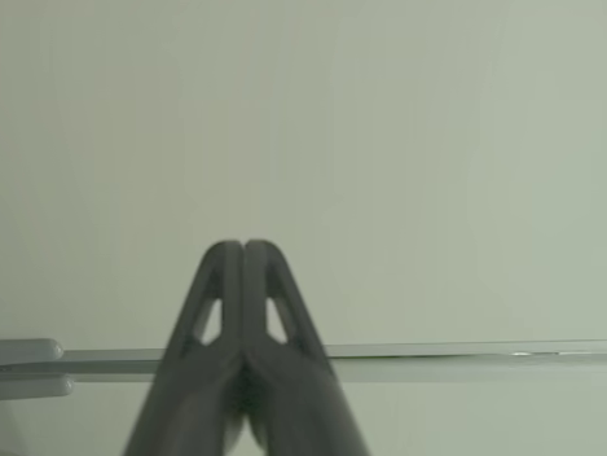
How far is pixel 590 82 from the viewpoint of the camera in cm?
69.8

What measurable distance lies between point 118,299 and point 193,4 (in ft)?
1.378

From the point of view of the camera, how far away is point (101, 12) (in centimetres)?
62.5

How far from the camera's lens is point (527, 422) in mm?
1005

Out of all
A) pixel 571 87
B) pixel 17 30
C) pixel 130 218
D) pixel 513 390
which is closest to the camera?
pixel 17 30

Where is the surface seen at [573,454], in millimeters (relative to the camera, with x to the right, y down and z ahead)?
(436, 364, 1051)

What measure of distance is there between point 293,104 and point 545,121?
28.3 cm

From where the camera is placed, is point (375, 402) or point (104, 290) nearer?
point (104, 290)

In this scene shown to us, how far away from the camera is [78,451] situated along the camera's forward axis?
3.455ft

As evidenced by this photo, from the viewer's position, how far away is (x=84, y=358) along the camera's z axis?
91.8 cm

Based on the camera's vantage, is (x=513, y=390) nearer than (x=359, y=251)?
No

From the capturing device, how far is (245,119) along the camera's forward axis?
0.705 m

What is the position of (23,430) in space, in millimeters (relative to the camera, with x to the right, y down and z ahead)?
(-460, 335, 1022)

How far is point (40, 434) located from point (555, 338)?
81.9 cm

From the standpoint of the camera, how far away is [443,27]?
0.657 metres

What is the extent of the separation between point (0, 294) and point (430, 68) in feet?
2.056

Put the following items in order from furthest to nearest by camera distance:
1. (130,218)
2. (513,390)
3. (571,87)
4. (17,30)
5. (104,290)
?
(513,390) > (104,290) > (130,218) > (571,87) > (17,30)

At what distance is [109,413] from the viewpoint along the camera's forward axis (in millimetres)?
998

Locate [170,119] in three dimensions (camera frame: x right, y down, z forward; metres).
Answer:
(-0.148, -0.122, 0.700)

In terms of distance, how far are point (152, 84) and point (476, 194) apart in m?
0.403

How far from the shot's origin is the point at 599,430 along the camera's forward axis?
3.334 feet

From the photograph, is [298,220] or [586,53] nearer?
[586,53]

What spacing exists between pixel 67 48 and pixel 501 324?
0.668m
